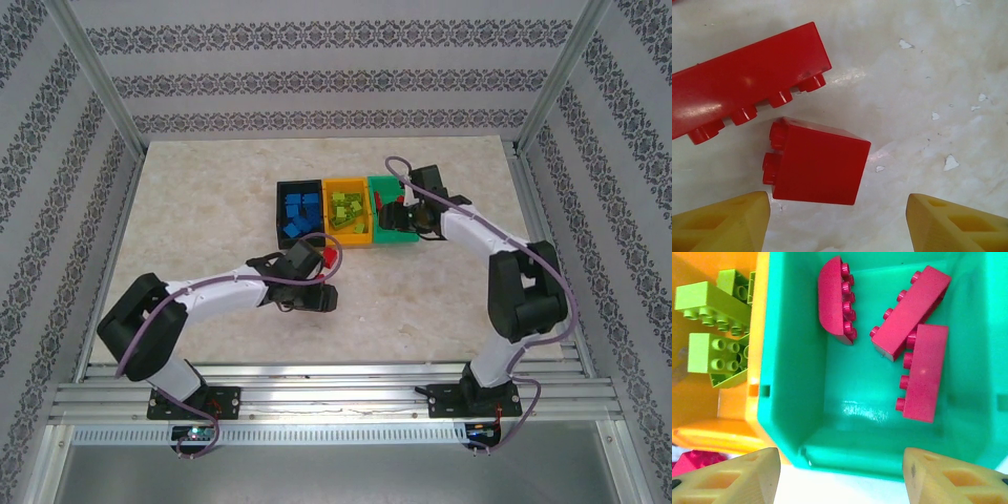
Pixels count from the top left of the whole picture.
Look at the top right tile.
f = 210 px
Operator: What's the left-right and up-down distance between where the gripper is pointing and the longer red brick near [746, 79]? Measure in inches. Answer in a sentence.
Robot: To aim the arm at the longer red brick near [746, 79], jog it 1.3 in to the left and 2.2 in up.
Operator: In the wrist camera image, what side-to-side and up-down translation aligns the tool tip with the small red studded plastic brick near [816, 163]? Measure in inches. Answer in a sentence.
Robot: The end effector points straight at the small red studded plastic brick near [816, 163] after shifting 0.4 in to the left and 0.8 in up.
